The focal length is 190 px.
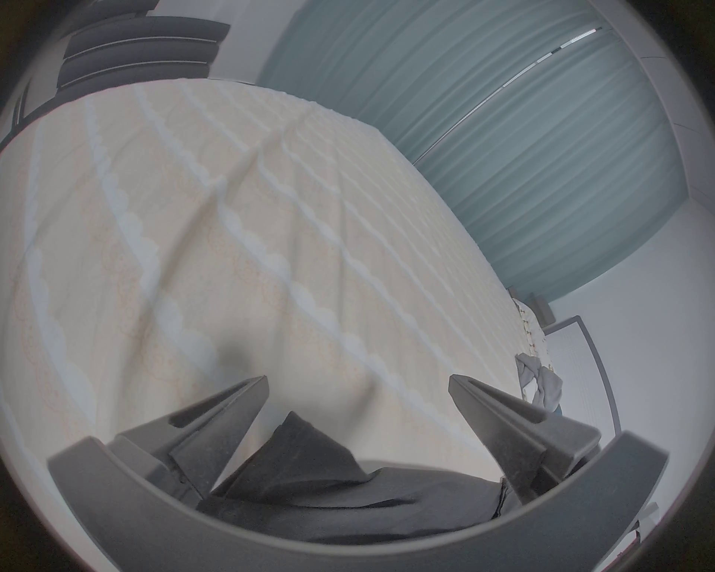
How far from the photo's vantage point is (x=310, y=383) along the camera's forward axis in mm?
116

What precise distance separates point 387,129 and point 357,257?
4.743ft

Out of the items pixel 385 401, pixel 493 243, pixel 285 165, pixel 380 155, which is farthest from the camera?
pixel 493 243

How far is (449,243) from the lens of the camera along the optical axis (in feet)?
1.70

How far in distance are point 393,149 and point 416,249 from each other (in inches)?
29.01

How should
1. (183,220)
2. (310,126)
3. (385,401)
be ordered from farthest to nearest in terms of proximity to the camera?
(310,126)
(385,401)
(183,220)

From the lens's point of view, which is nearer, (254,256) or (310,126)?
(254,256)

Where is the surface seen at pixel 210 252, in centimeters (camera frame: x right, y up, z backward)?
(-9.8, 2.3, -11.0)

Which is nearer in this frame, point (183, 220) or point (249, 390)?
point (249, 390)

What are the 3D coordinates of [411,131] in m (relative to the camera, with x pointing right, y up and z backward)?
(0.381, 1.074, -1.090)

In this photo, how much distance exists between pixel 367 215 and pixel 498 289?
0.87 m

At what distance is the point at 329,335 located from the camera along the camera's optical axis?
0.469 ft

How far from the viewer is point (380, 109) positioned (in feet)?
3.51

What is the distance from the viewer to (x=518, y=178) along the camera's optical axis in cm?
98.1

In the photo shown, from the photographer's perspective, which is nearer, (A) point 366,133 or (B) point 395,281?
(B) point 395,281

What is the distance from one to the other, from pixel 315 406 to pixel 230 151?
0.26 metres

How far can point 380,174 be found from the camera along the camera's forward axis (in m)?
0.42

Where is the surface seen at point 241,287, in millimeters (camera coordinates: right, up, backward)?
(-76, -1, -116)

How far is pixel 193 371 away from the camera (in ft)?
0.25

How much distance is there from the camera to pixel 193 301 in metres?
0.09

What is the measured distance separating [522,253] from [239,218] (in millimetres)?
1841

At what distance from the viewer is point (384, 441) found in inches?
4.91

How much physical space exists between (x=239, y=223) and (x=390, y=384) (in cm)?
18.4
